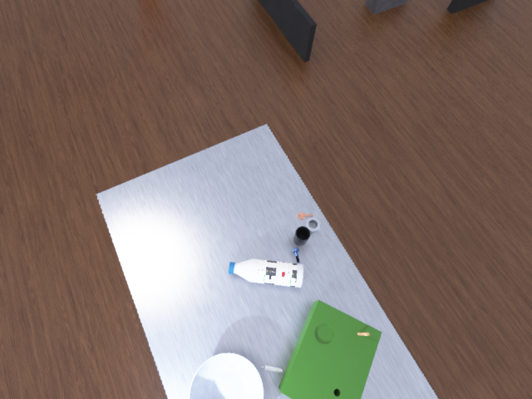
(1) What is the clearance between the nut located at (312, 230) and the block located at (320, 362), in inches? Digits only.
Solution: 7.1
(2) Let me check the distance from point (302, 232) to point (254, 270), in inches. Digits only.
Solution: 6.9
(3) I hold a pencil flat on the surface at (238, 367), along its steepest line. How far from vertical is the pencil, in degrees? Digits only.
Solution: 47
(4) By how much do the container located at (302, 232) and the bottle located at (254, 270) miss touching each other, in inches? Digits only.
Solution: 2.1
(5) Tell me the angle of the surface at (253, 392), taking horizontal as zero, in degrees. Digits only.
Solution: 47
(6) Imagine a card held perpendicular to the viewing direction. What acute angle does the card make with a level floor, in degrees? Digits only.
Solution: 23
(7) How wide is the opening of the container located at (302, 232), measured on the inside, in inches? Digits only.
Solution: 1.4
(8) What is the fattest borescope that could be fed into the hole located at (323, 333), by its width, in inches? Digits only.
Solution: 1.7
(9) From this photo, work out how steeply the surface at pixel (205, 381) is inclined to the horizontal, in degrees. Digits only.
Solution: 45
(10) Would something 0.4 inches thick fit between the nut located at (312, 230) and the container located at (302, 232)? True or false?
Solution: True
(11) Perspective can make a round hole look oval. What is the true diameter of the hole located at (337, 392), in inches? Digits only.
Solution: 0.6
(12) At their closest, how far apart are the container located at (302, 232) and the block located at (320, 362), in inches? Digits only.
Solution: 5.8
